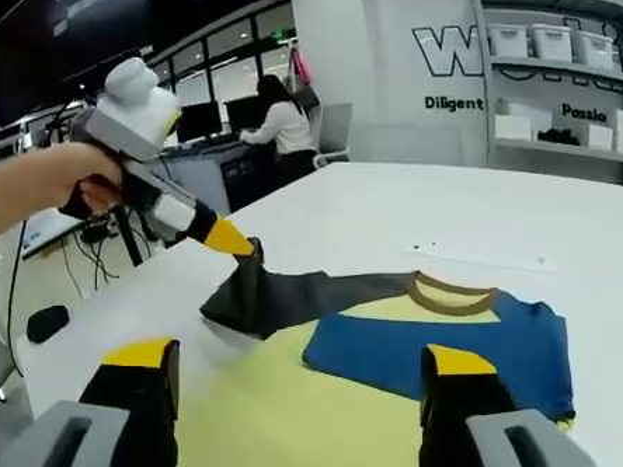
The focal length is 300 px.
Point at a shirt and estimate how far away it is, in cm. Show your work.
Location: (286, 124)
Opposite edges: (270, 106), (279, 153)
Span in pixels = √((279 - 270)² + (153 - 106)²) = 48 px
Real span ≈ 35.6 cm
Distance from the camera = focal length × real span / span in pixels = 300 × 35.6 / 48 = 222.5 cm
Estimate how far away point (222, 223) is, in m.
0.241
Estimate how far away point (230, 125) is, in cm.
379.9
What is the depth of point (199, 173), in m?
2.256
